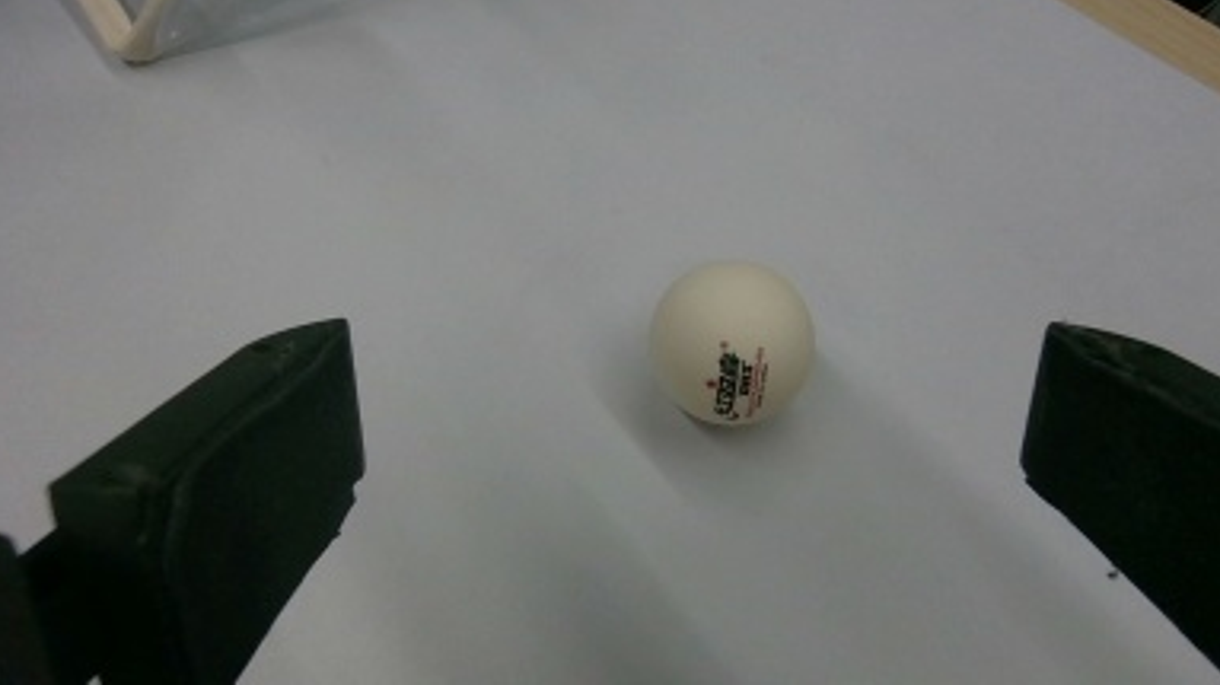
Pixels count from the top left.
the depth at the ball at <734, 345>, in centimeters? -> 15.0 cm
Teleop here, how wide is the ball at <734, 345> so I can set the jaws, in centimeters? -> 3.7 cm
